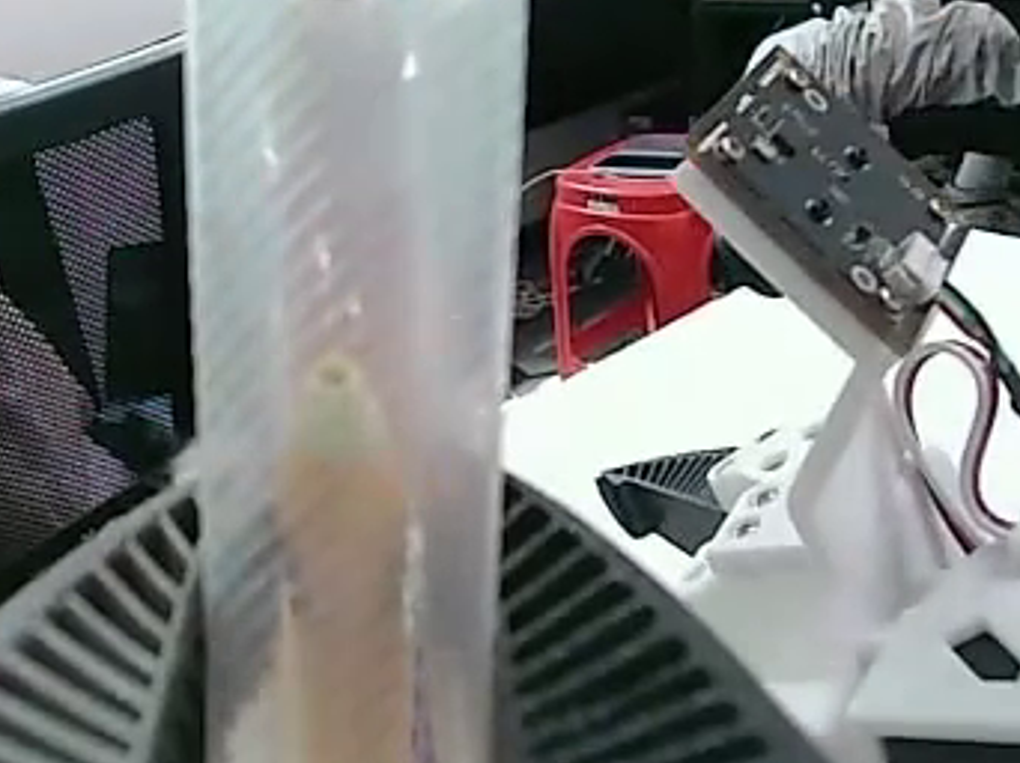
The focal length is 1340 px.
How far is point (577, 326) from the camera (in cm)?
197.1
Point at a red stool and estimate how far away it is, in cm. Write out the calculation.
Position in the image: (621, 195)
Endpoints: (550, 261), (710, 249)
Size in the image = √((710 − 550)² + (261 − 249)²) = 160 px
Physical size ≈ 23.0 cm
Distance from the camera = focal length × physical size / size in the image = 1340 × 23.0 / 160 = 192.6 cm
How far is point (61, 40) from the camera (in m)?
2.017
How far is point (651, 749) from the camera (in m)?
0.092
